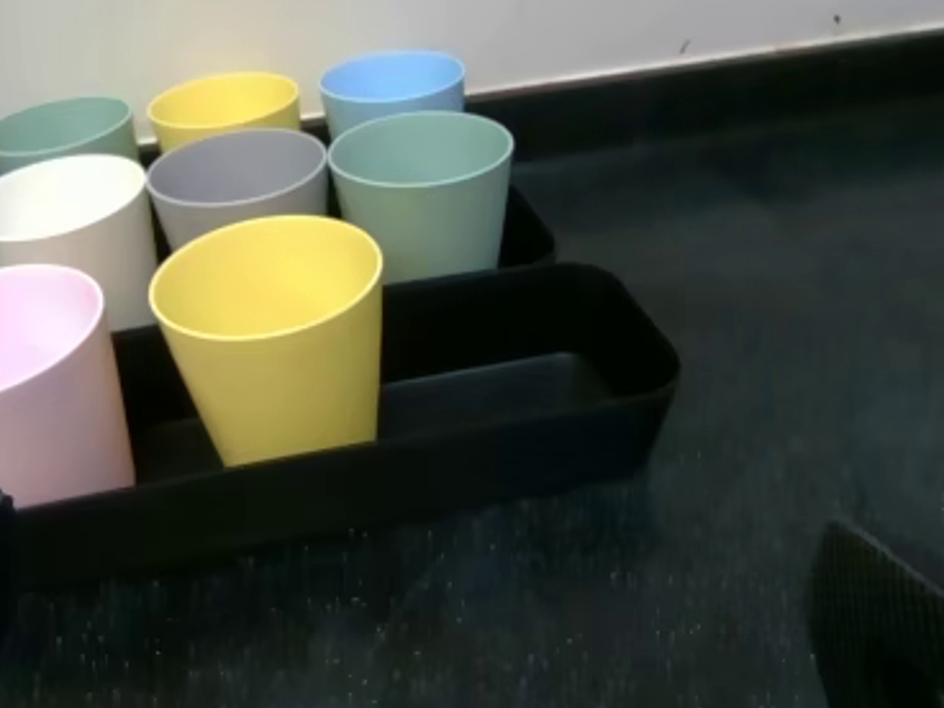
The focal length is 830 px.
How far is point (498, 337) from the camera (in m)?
0.360
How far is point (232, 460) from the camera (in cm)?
29.7
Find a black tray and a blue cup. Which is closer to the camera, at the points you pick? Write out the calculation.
Black tray: at (527, 355), depth ≈ 36.6 cm
Blue cup: at (414, 73), depth ≈ 43.9 cm
Comparison: 36.6 < 43.9
Closer: black tray
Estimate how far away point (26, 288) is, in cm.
29.6
